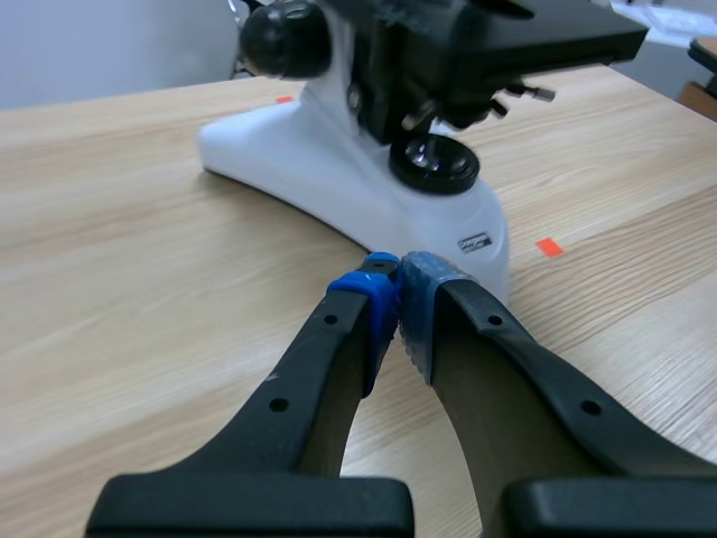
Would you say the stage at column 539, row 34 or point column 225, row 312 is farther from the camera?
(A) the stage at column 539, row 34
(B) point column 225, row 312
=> B
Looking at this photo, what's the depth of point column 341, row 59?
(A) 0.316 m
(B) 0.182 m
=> A
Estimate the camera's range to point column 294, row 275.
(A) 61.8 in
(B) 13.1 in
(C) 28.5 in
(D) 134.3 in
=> B
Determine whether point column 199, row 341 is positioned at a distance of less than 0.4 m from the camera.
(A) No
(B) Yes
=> B
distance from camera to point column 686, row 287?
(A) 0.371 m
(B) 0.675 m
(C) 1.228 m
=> A
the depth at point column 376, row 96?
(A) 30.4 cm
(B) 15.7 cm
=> A
